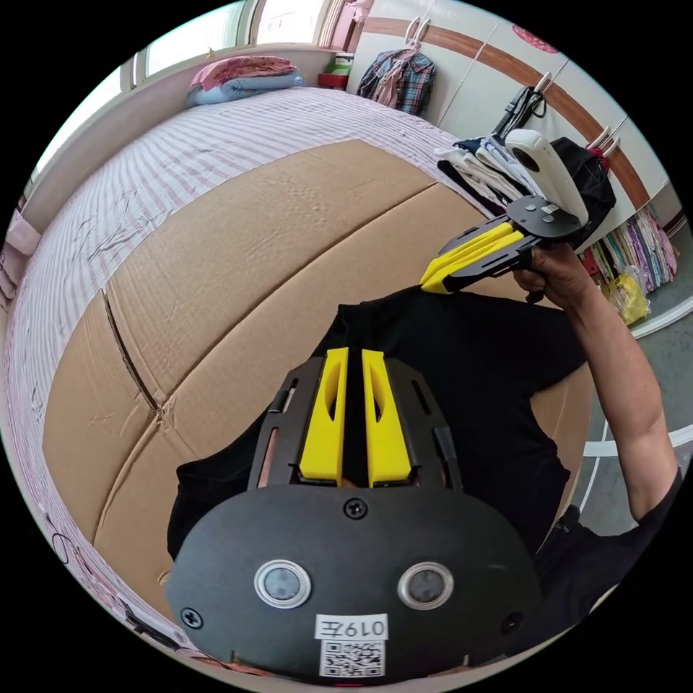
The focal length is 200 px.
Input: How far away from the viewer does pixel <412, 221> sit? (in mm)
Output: About 349 millimetres from the camera.
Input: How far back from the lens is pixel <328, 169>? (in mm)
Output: Around 348 millimetres.
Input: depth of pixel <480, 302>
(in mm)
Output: 310 millimetres or so.
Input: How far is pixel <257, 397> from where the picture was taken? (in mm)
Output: It's about 226 millimetres away.
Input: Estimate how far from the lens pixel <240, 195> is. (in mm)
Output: Close to 287 millimetres.
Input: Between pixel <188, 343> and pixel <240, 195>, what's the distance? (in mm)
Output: I get 295 millimetres.
